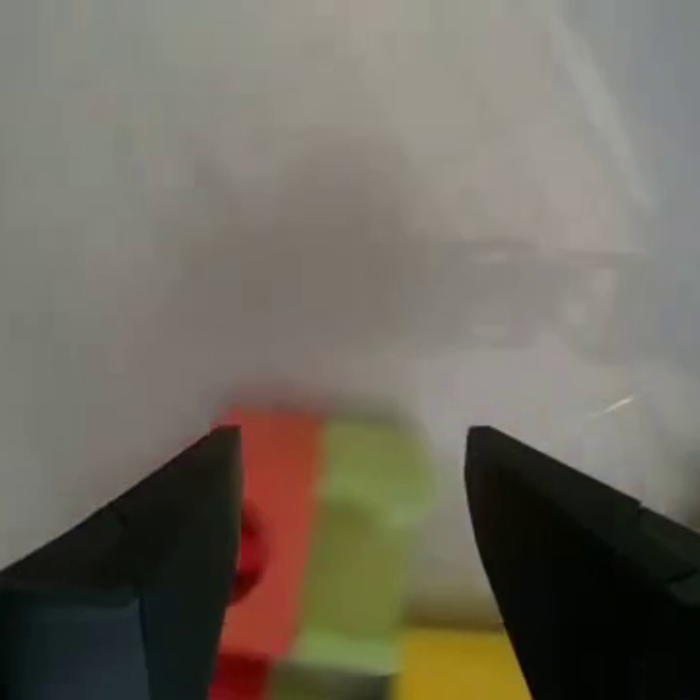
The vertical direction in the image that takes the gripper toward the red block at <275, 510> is down.
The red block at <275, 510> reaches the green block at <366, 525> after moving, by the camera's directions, 0.9 in to the right, 0.2 in down and 0.2 in forward.
